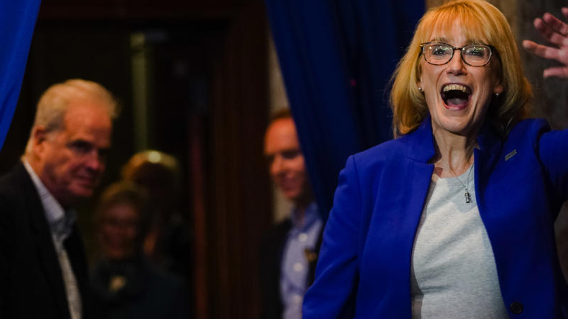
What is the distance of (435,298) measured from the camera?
13.8ft

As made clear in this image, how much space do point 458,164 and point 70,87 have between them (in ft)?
8.63

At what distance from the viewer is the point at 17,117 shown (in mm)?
11846

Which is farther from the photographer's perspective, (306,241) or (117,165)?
(117,165)

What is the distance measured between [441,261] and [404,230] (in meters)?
0.12

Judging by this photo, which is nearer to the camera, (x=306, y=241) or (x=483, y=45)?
(x=483, y=45)

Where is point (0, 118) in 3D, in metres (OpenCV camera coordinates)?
(-0.68, -0.10, 4.53)

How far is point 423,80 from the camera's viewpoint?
4.61 m

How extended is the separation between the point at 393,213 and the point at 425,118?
0.48 metres

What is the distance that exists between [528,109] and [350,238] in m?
0.67

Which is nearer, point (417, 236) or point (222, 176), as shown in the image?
point (417, 236)

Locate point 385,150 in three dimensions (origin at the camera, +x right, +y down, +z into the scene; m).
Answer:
(0.25, -0.02, 4.58)

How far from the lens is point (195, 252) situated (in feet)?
46.2

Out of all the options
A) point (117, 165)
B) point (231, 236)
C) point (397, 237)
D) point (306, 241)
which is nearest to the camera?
point (397, 237)

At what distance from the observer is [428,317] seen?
4.22m

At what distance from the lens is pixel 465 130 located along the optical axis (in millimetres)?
4473

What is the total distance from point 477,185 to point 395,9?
6.74 feet

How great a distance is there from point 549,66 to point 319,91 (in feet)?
2.39

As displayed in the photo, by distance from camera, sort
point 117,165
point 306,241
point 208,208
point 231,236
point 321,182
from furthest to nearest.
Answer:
point 117,165, point 208,208, point 231,236, point 306,241, point 321,182

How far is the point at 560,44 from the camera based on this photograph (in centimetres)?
423

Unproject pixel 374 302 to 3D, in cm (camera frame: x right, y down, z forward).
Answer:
(21, 33, 433)

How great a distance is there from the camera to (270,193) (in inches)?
417

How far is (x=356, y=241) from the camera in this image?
4400 millimetres
